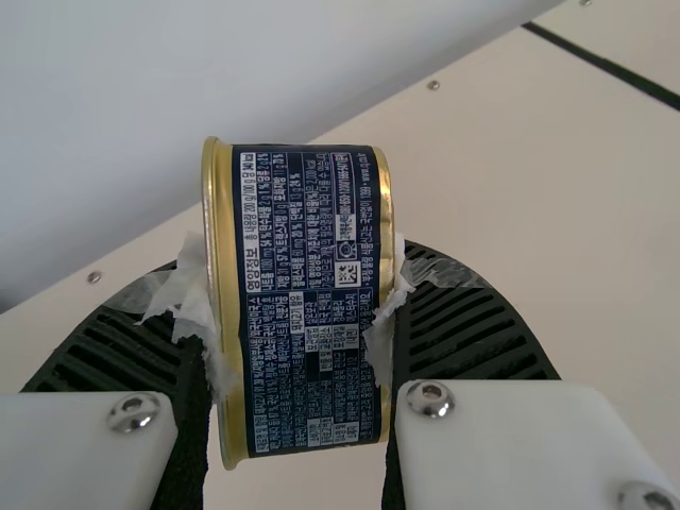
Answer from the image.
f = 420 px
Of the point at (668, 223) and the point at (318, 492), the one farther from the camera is the point at (668, 223).
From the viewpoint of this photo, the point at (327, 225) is 10.4 cm away.
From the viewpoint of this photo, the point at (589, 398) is 6.7 cm away.
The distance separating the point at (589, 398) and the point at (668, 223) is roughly 40.3 cm.
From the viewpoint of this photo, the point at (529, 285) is 36.2 cm away.
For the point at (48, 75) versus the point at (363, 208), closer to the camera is the point at (363, 208).
